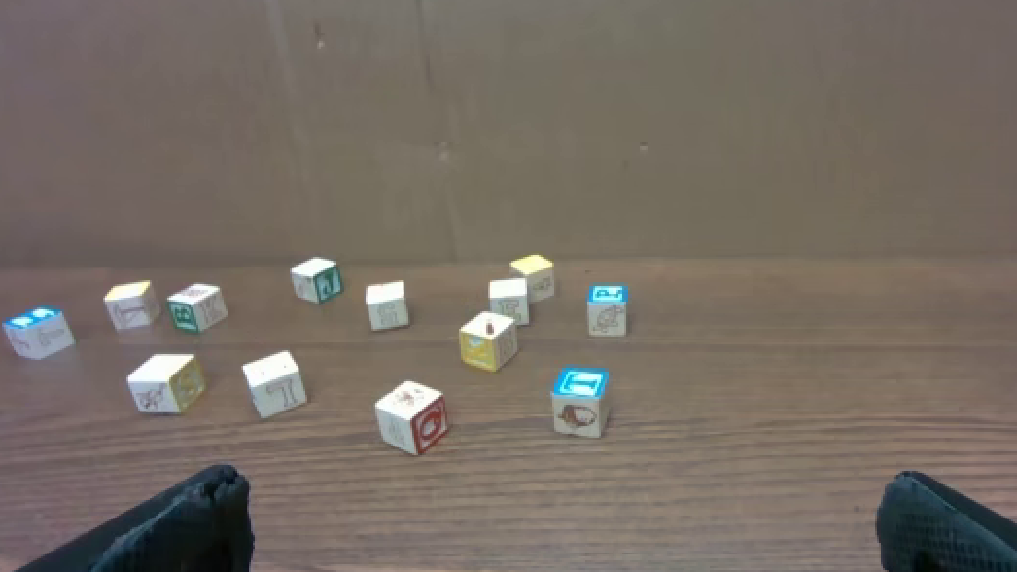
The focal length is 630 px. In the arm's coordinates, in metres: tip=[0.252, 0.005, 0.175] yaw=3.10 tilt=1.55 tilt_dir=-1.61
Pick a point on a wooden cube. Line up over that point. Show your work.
Wooden cube: at (411, 411)
Going straight down, the gripper lands: below the picture
Offset right in the picture ≈ -0.111 m
Offset up in the picture ≈ 0.233 m
Picture right, in the arm's axes = (cos(yaw), sin(yaw)) = (cos(3.10), sin(3.10)) = (-0.999, 0.042)
Picture up, in the arm's axes = (-sin(yaw), cos(yaw)) = (-0.042, -0.999)
Move = offset right · picture right + offset up · picture up = -0.111 · (-0.999, 0.042) + 0.233 · (-0.042, -0.999) = (0.101, -0.237) m
Goal = tip + move = (0.252, 0.005) + (0.101, -0.237) = (0.353, -0.232) m
Length of the move = √(0.101² + (-0.237)²) = 0.258 m
Lined up before moving (within 0.02 m)? 0.258 ≥ 0.02, so no
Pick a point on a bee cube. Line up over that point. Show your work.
Bee cube: at (578, 393)
Going straight down, the gripper lands: below the picture
Offset right in the picture ≈ -0.011 m
Offset up in the picture ≈ 0.245 m
Picture right, in the arm's axes = (cos(yaw), sin(yaw)) = (cos(3.10), sin(3.10)) = (-0.999, 0.042)
Picture up, in the arm's axes = (-sin(yaw), cos(yaw)) = (-0.042, -0.999)
Move = offset right · picture right + offset up · picture up = -0.011 · (-0.999, 0.042) + 0.245 · (-0.042, -0.999) = (0.001, -0.245) m
Goal = tip + move = (0.252, 0.005) + (0.001, -0.245) = (0.253, -0.240) m
Length of the move = √(0.001² + (-0.245)²) = 0.245 m
Lined up before moving (within 0.02 m)? 0.245 ≥ 0.02, so no
